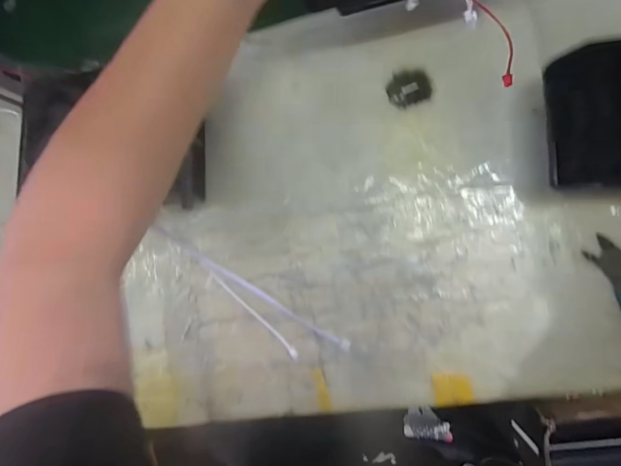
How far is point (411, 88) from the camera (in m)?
0.362
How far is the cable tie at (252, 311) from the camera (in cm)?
38.3
